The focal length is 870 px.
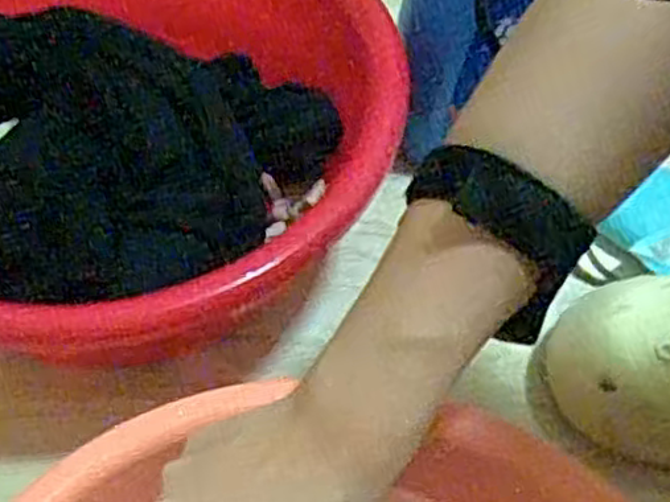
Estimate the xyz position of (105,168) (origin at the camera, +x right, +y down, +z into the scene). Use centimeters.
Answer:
(-15.5, -5.5, 57.3)

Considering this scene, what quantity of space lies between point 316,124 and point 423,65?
0.253ft

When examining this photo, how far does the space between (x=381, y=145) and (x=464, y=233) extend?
186 mm

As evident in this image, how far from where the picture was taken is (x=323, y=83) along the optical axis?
589 mm

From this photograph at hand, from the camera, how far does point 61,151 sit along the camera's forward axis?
56.8 cm

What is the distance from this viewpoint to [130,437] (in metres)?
0.393

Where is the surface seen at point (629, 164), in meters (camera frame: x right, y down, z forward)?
(0.102, -0.030, 0.326)

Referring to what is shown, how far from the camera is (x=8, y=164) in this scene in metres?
0.548

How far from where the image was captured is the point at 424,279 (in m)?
0.312

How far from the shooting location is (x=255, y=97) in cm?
58.5

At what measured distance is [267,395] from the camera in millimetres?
411

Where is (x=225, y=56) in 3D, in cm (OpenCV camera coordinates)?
(-7.5, -13.0, 59.1)

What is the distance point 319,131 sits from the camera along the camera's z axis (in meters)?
0.581

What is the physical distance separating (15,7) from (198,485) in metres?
0.383

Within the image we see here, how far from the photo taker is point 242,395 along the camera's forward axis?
0.411 meters
